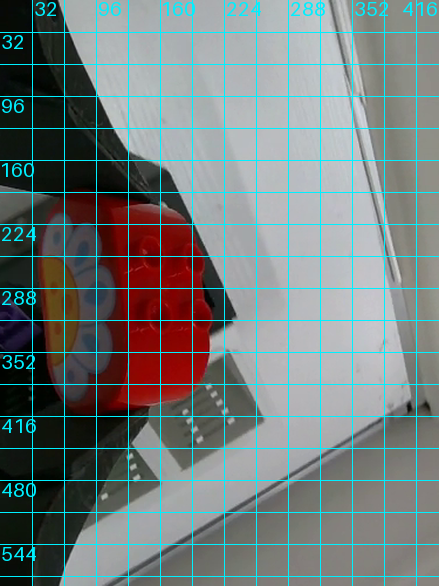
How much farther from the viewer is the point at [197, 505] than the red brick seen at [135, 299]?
426 mm

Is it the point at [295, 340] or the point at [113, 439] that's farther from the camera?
the point at [295, 340]

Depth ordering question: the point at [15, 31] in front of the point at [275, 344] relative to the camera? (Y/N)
Y

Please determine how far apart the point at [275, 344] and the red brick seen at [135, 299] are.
391 mm

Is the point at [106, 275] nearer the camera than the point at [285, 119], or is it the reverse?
the point at [106, 275]

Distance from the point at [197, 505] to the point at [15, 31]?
561 mm

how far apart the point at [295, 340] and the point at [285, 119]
222 mm

